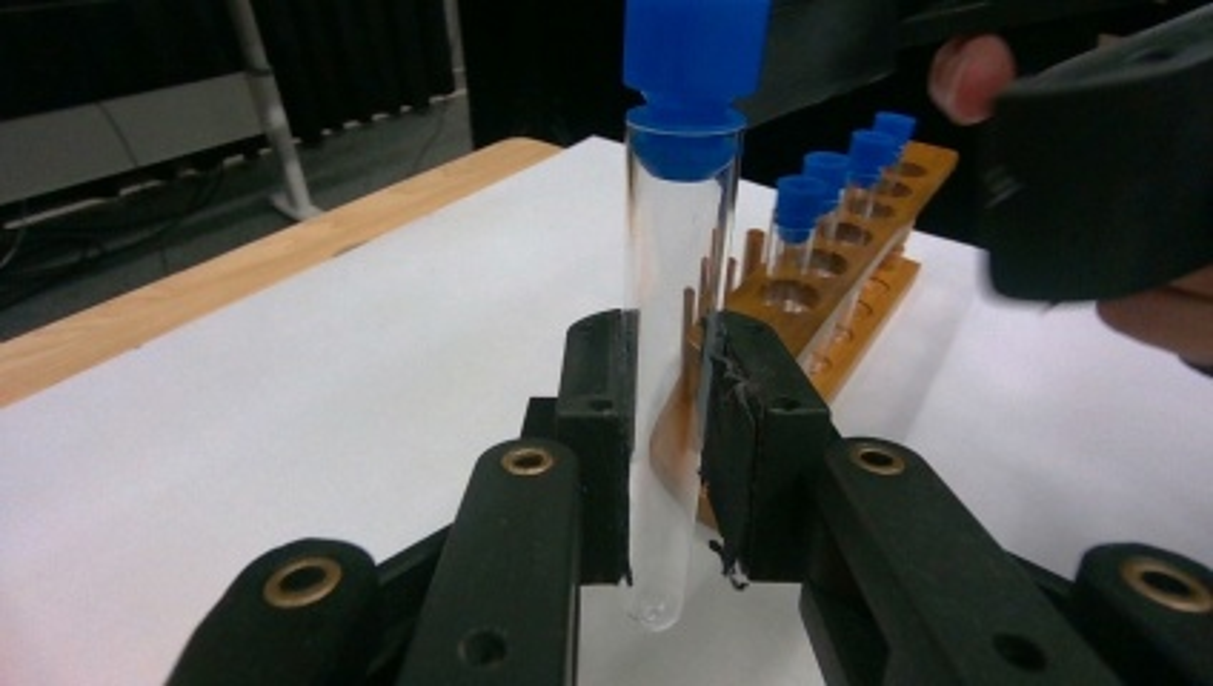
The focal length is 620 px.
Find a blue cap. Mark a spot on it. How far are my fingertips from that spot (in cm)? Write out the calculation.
Where the fingertips would meet: at (659, 385), depth ≈ 11.4 cm
Blue cap: at (802, 192), depth ≈ 20.7 cm
Forward = object depth - fingertip depth = 20.7 - 11.4 = 9.3 cm
Right of the fingertips ≈ 5.6 cm
Down from the fingertips ≈ -5.8 cm
Total distance = √(forward² + right² + down²) = √(9.3² + 5.6² + (-5.8)²) = 12.3 cm
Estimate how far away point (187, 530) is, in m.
0.242
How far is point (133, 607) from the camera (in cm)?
21.8
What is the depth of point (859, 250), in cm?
25.5
